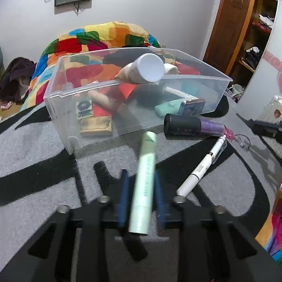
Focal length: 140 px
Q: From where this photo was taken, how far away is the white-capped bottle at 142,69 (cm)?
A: 7.8
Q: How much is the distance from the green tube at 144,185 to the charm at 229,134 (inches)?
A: 6.5
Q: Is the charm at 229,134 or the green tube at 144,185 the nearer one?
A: green tube
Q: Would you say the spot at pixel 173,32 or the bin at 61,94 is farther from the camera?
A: spot at pixel 173,32
